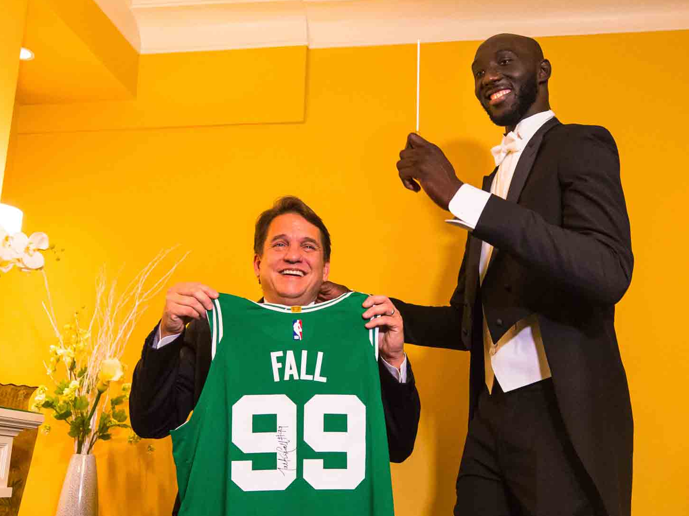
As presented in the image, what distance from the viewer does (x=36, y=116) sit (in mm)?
3233

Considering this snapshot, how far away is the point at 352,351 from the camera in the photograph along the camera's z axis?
64.2 inches

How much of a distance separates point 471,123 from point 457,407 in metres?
1.07

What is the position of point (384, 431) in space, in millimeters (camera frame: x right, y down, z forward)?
(83, 362, 1577)

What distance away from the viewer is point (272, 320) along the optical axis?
1.66 m

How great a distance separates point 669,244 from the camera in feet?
8.87

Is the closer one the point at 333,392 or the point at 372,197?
the point at 333,392

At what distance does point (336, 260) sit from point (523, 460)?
142 centimetres

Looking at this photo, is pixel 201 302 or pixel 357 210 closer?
pixel 201 302

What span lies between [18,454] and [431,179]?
146cm

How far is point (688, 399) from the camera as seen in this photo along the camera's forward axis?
2.55 meters

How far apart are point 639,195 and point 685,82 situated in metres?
0.48

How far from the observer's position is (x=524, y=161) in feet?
5.91

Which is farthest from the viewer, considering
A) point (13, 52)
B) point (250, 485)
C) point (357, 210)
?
point (357, 210)

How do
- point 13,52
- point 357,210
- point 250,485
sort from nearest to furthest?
point 250,485 < point 13,52 < point 357,210

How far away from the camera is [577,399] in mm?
1511

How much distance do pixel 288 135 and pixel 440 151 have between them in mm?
1388

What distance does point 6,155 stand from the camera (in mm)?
2542

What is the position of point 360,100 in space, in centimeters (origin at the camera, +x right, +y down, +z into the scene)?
(6, -61, 303)

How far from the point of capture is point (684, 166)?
2.77 m

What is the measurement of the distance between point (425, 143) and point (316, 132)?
1288mm

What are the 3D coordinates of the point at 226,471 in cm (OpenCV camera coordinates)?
(-24, 44, 155)

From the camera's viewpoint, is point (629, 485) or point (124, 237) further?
point (124, 237)
